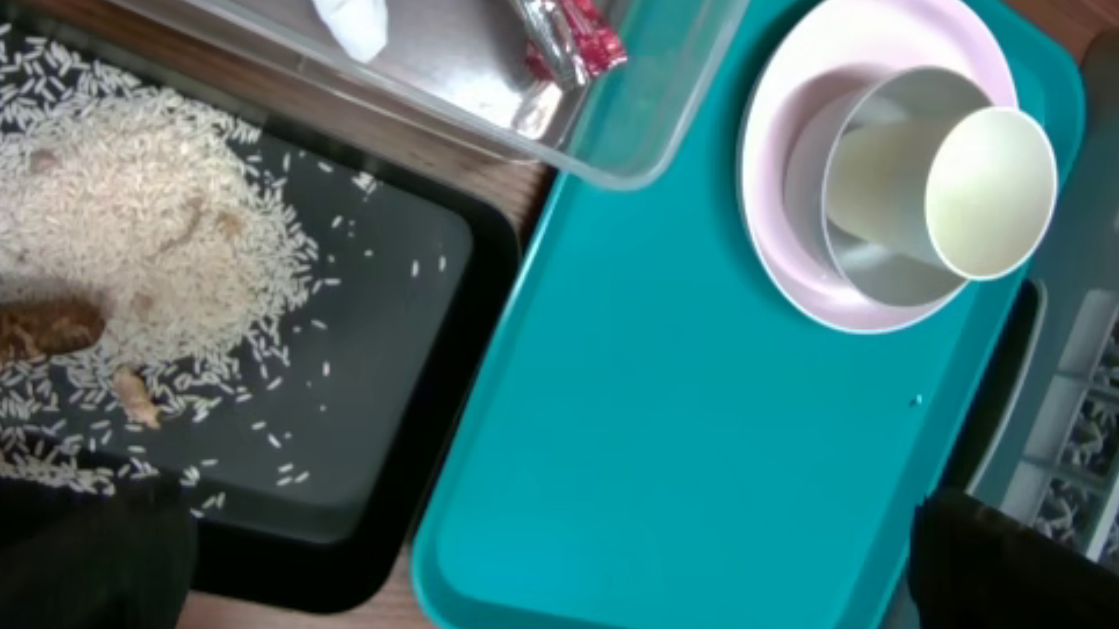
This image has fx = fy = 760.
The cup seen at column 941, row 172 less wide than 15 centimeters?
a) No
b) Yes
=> b
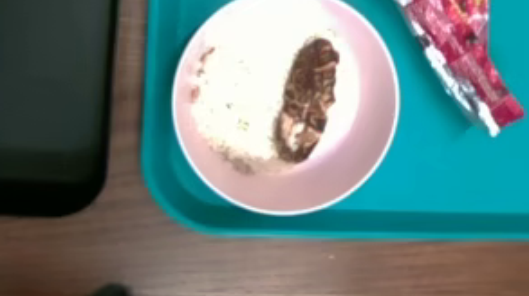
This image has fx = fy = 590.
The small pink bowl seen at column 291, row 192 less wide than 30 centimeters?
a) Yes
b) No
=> a
